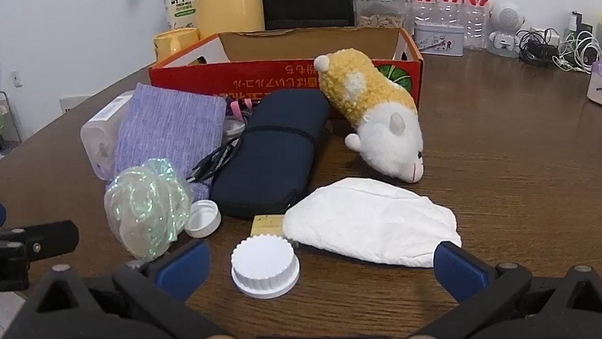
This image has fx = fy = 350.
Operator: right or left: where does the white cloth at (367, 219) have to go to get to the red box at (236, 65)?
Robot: left
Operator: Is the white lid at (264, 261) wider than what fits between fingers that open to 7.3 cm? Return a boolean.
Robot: false
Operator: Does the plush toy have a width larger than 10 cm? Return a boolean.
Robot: false
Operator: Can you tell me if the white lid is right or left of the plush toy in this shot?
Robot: left
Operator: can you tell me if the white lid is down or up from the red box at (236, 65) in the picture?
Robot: down
